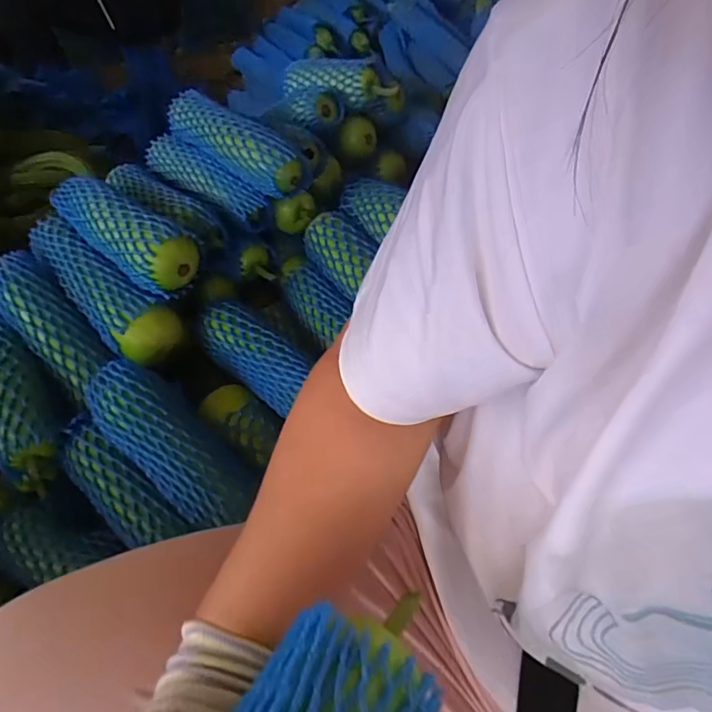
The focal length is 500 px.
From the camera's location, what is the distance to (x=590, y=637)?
0.218 metres

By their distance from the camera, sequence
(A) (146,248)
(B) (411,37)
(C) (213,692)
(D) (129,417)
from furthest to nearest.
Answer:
(B) (411,37) → (A) (146,248) → (D) (129,417) → (C) (213,692)

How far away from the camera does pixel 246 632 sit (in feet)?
0.794

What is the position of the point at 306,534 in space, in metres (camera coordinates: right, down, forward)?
(-0.026, 0.093, 0.261)

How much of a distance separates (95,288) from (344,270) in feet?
0.908

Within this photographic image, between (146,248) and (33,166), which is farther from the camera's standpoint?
(33,166)

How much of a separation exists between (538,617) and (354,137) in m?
0.686

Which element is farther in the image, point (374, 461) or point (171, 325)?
point (171, 325)

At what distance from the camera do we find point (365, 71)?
2.269ft

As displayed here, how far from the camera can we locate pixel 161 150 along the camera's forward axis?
68.7cm

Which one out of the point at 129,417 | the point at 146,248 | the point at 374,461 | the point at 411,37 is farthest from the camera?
the point at 411,37

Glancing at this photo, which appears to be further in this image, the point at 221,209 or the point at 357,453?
the point at 221,209

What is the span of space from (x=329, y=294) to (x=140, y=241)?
21.4 centimetres

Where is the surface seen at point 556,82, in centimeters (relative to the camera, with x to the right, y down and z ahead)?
(6.1, -8.3, 15.1)

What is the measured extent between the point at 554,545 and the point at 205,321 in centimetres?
47.8

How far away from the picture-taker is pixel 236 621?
0.799ft

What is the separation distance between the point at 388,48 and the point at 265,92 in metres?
0.290

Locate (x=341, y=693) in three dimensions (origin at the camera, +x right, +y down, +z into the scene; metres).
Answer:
(-0.006, 0.131, 0.194)

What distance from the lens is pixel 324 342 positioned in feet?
1.877

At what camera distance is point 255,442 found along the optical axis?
1.688 ft

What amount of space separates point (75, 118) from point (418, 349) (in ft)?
4.726

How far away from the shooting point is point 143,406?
0.480 metres

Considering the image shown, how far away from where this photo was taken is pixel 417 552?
380 mm
